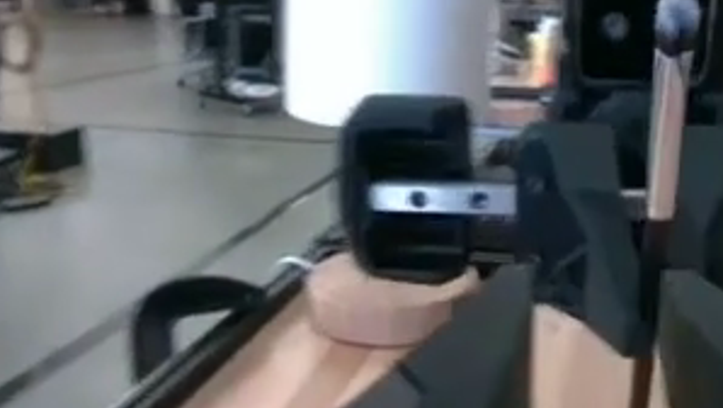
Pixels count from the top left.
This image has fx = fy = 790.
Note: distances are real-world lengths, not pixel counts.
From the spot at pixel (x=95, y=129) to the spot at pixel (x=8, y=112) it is 85cm.
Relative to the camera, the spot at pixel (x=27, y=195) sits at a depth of 423cm.
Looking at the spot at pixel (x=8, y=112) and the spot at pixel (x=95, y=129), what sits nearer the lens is the spot at pixel (x=8, y=112).
